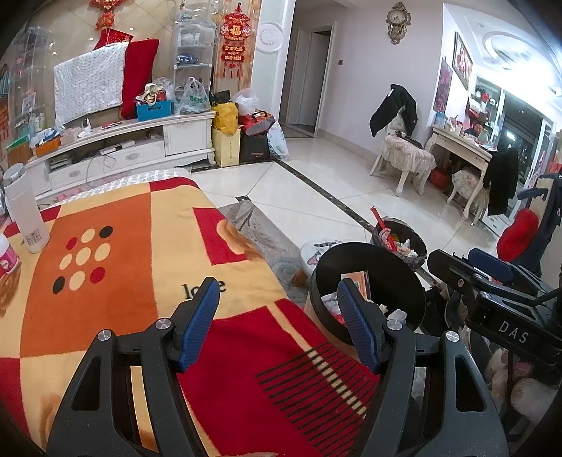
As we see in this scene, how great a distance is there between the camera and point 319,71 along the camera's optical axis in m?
3.30

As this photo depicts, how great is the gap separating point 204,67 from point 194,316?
197.7 cm

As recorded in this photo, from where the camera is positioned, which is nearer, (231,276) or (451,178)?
(231,276)

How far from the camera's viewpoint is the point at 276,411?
0.479 ft

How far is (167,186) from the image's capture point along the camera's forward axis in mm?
433

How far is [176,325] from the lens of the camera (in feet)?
0.24

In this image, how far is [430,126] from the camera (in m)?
1.80

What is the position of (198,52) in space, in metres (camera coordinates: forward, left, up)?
(1.249, 0.660, 1.458)

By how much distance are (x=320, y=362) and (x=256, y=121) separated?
1925mm

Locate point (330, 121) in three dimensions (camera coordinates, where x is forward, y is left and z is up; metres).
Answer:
(2.989, -0.812, 1.674)

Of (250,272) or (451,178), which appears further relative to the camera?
(451,178)

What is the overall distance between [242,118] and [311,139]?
1.55m

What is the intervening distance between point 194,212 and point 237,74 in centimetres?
194.6

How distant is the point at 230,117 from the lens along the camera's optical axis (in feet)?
5.10

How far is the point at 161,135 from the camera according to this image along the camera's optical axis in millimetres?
1481

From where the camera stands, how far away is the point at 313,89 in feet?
11.45

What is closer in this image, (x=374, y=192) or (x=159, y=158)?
(x=159, y=158)

